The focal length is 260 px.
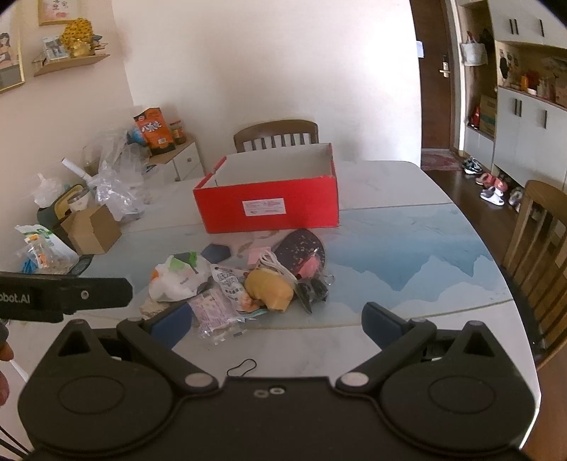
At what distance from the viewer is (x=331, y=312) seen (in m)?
0.348

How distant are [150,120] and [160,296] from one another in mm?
1175

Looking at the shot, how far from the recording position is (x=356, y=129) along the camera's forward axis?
4.239 feet

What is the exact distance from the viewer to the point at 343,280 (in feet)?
1.286

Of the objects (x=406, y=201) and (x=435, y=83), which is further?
(x=435, y=83)

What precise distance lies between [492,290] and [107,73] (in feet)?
5.777

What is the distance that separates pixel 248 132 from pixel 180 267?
1.129m

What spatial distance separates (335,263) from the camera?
0.427 metres

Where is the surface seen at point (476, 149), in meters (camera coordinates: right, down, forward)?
(2.165, -1.000, 2.132)

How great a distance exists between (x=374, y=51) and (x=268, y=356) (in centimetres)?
139.7

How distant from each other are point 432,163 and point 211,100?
91.46 inches

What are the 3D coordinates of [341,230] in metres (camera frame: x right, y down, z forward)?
(0.122, -0.022, 0.496)

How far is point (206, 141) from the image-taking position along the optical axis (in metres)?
1.425

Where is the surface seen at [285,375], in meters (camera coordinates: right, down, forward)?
(0.009, 0.158, 0.283)

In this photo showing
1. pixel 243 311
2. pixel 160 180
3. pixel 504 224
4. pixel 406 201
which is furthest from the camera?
pixel 504 224

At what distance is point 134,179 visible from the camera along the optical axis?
32.50 inches

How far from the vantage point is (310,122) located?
1.249 metres

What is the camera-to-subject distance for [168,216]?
683mm

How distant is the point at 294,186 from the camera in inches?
18.19

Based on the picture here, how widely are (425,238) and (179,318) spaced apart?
450 mm

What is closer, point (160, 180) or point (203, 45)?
point (160, 180)

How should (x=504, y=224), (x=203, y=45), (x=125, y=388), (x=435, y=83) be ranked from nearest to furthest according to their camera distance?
1. (x=125, y=388)
2. (x=203, y=45)
3. (x=504, y=224)
4. (x=435, y=83)

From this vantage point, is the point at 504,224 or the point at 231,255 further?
the point at 504,224
